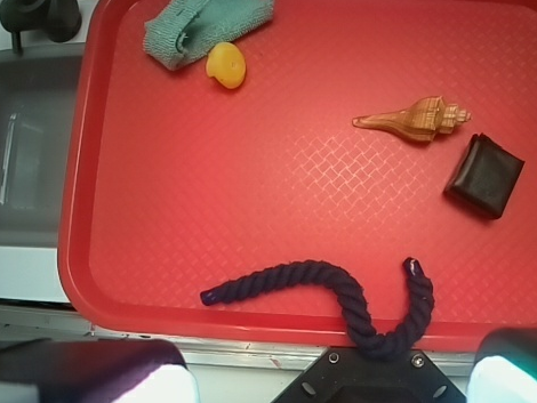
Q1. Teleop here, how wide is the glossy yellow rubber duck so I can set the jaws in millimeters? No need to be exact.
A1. 31

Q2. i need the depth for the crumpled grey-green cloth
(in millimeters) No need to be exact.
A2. 301

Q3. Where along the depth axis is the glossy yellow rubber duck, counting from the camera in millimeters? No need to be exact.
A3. 284

